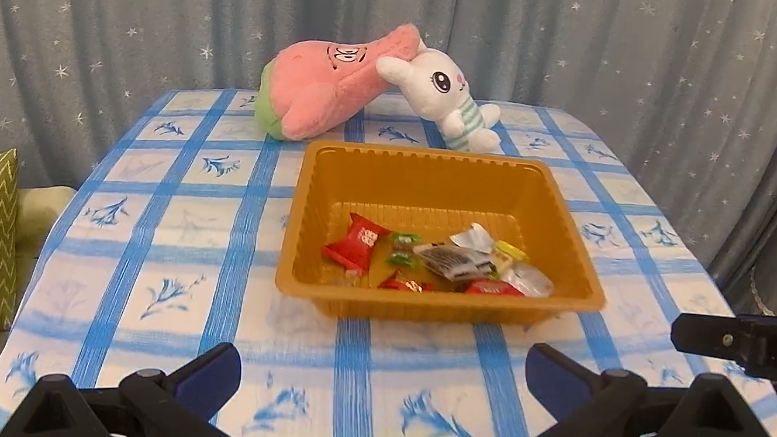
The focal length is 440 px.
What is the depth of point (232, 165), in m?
0.54
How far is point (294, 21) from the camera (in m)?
0.73
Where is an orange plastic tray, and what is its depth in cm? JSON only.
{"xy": [432, 193], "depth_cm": 48.5}
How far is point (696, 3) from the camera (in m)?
0.69
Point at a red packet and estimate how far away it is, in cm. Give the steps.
Position in the image: (352, 252)
Opposite edges: (341, 264), (368, 219)
Size in pixels = √((368 - 341)² + (264 - 219)²) = 52 px
Actual size ≈ 5.1 cm
Depth = focal length × actual size / size in pixels = 440 × 5.1 / 52 = 43.2 cm
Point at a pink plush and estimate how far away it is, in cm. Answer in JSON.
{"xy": [316, 83], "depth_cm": 52.4}
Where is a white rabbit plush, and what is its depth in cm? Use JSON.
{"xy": [430, 80], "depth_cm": 51.5}
